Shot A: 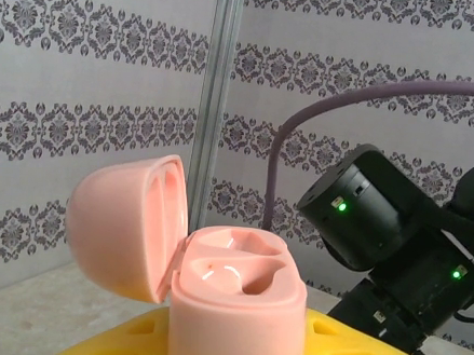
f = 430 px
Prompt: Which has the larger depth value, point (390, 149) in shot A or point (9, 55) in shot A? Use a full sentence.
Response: From the camera's viewpoint, the farther of point (390, 149) in shot A and point (9, 55) in shot A is point (390, 149) in shot A.

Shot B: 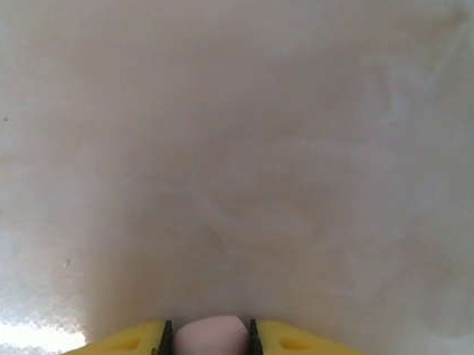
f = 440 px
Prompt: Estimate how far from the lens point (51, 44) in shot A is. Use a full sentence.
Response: Judging by eye, point (51, 44) in shot A is 0.508 metres from the camera.

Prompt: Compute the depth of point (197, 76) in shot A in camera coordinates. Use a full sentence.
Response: The distance between the camera and point (197, 76) in shot A comes out to 0.796 metres.

